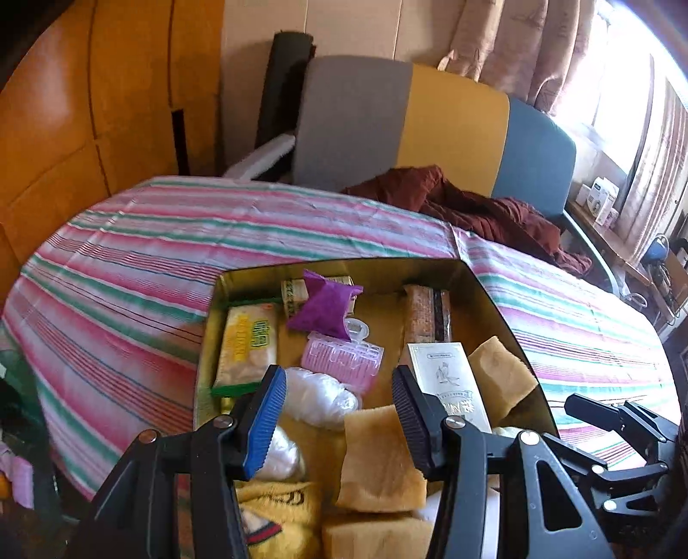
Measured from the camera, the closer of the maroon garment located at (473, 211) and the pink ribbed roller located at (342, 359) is the pink ribbed roller.
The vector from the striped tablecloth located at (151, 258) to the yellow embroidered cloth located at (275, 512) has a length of 14.5in.
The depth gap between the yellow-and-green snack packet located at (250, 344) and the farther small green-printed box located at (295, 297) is 1.4in.
